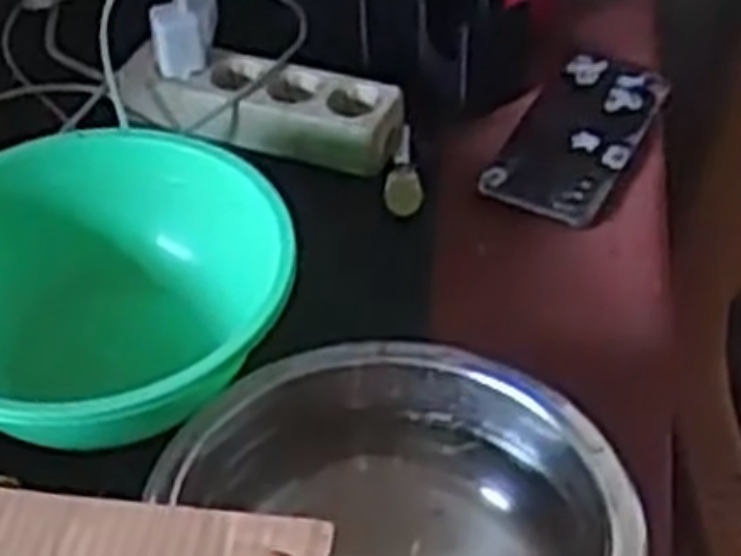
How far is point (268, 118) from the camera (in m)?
0.918
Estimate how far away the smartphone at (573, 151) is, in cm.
90.6
